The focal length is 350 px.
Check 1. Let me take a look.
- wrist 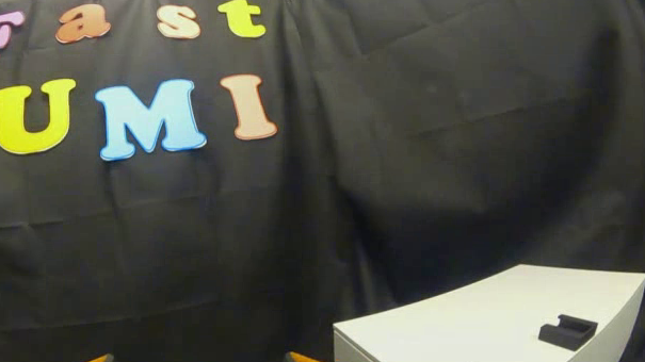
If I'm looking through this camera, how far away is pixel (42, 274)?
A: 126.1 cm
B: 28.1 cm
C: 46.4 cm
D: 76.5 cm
D: 76.5 cm

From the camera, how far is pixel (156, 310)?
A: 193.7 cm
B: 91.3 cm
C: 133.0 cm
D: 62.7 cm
B: 91.3 cm

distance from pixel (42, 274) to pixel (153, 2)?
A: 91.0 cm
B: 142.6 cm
B: 142.6 cm

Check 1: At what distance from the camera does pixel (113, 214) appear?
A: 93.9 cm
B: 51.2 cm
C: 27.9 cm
A: 93.9 cm

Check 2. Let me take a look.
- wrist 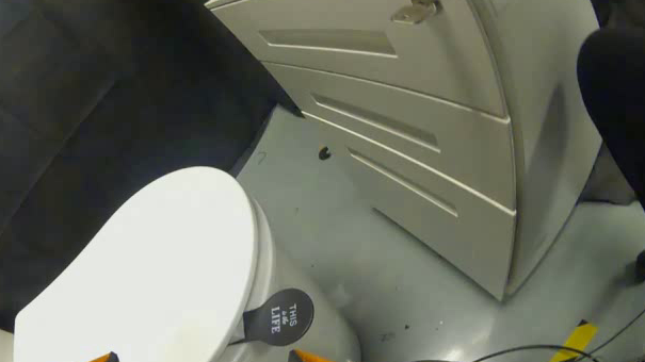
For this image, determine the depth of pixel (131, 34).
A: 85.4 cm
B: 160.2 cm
A: 85.4 cm

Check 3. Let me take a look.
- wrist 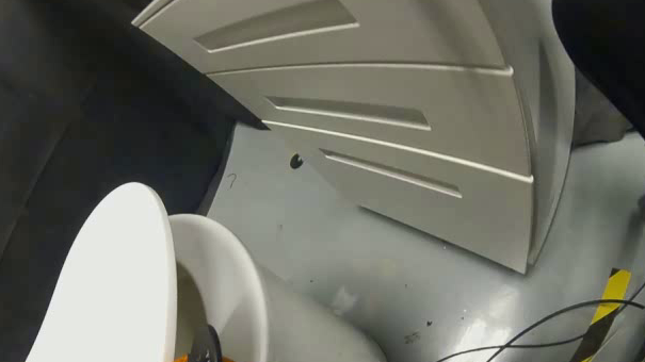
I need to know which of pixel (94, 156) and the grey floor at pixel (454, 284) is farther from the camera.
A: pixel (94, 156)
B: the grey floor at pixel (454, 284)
A: pixel (94, 156)

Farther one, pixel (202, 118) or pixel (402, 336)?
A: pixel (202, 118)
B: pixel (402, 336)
A: pixel (202, 118)

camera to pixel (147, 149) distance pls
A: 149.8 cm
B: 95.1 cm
B: 95.1 cm

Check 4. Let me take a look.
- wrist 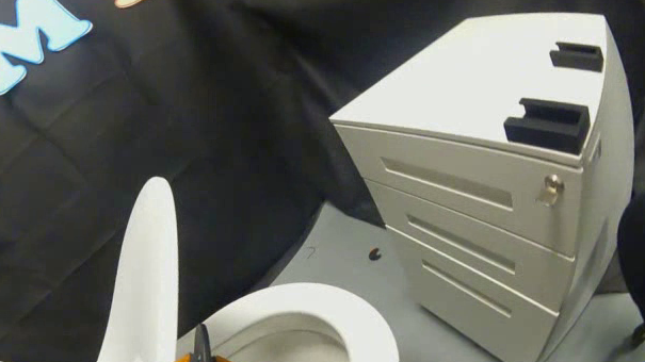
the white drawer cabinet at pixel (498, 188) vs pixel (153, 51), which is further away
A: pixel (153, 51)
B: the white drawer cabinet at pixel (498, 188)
A: pixel (153, 51)

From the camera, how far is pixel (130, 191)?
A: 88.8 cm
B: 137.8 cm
A: 88.8 cm

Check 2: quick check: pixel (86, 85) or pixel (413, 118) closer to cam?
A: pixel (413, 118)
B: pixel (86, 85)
A: pixel (413, 118)

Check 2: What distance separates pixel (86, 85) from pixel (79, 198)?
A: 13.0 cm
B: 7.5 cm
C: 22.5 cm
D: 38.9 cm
D: 38.9 cm

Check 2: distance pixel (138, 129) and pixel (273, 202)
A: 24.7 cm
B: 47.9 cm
B: 47.9 cm

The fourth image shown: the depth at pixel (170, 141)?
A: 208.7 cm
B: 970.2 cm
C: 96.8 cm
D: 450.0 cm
C: 96.8 cm

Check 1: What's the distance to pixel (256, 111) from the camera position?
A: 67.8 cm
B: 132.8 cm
B: 132.8 cm

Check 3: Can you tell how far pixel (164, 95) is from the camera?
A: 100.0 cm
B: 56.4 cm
A: 100.0 cm

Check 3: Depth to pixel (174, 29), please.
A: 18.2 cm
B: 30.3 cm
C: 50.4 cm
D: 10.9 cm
B: 30.3 cm

